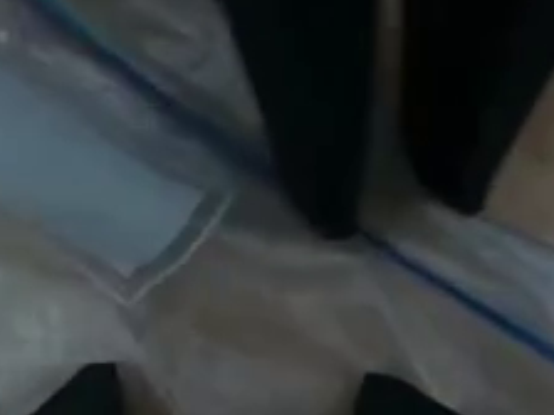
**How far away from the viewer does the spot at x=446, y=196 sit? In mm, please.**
113 mm

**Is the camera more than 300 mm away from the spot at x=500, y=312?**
No

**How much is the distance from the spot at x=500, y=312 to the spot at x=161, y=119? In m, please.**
0.054 m

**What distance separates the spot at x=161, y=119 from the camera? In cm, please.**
11.4 cm

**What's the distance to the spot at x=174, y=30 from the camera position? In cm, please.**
11.7 cm

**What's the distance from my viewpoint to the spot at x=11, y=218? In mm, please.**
107 mm

